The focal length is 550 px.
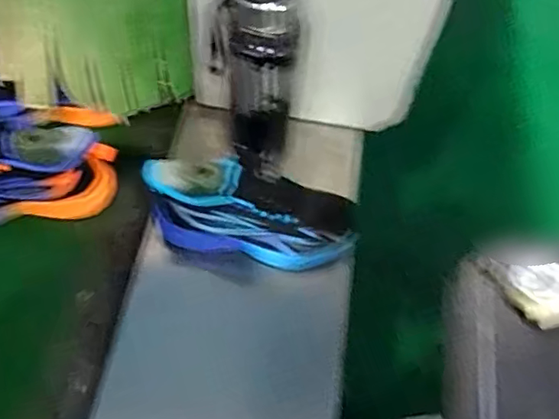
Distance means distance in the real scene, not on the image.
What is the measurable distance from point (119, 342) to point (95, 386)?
2.03 inches

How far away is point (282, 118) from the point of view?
0.651 metres

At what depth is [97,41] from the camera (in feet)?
2.210

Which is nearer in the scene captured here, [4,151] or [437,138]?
[4,151]

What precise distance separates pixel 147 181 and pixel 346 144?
0.296m

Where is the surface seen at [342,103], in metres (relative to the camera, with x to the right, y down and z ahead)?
(0.080, -0.136, 0.711)

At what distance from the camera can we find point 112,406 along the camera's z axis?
0.555 m

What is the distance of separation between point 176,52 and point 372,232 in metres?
1.036

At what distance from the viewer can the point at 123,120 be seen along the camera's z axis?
2.372 feet

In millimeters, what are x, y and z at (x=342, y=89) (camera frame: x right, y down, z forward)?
(78, -150, 692)

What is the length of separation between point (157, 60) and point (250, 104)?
0.536 ft

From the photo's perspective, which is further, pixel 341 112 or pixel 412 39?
pixel 341 112

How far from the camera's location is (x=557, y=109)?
1822 millimetres

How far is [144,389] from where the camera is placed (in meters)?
0.570

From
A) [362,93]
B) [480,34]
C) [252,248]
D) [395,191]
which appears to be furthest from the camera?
[480,34]

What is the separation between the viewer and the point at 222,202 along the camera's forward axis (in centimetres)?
57.0

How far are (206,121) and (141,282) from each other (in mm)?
249

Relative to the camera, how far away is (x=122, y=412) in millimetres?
553

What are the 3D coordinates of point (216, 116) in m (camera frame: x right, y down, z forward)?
(-0.086, -0.128, 0.751)

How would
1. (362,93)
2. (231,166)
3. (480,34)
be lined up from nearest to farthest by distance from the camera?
(231,166), (362,93), (480,34)

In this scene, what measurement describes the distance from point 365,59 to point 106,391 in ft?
1.530

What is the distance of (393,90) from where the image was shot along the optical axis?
68.3 centimetres
